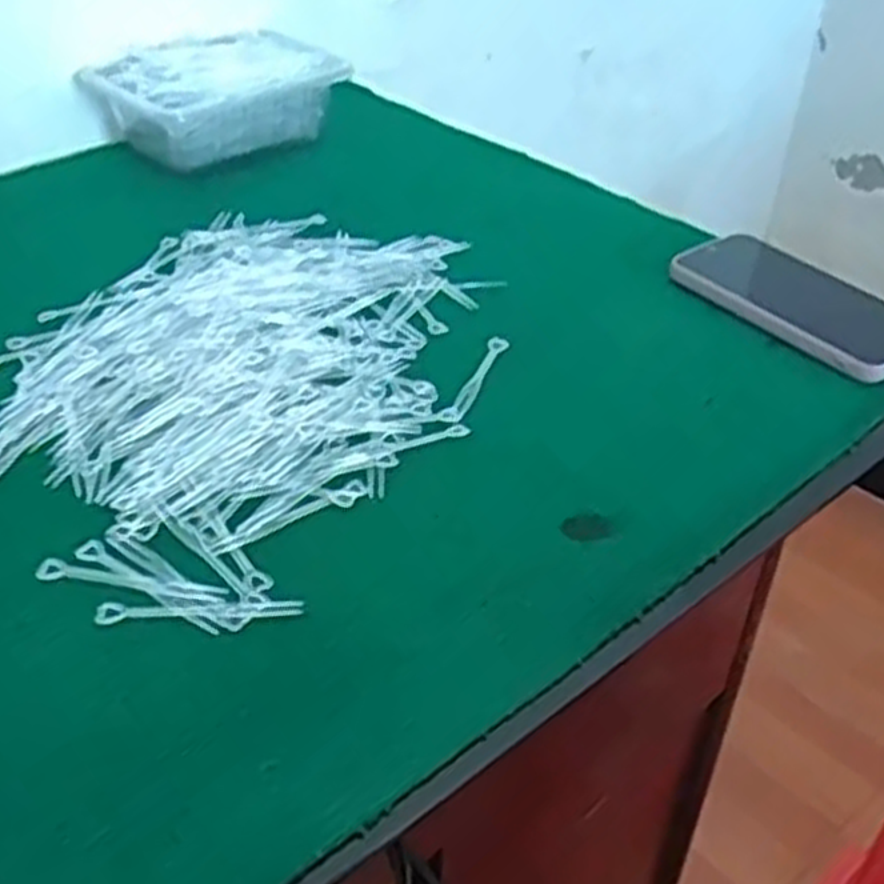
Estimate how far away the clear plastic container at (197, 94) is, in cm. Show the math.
Edges: (109, 124), (345, 62)
Real size: about 18.9 cm
Size in the image = sqrt((345 - 109)^2 + (124 - 62)^2) = 244 px
Focal length: about 1060 px
Distance from the camera = focal length * real size / size in the image = 1060 * 18.9 / 244 = 82.1 cm
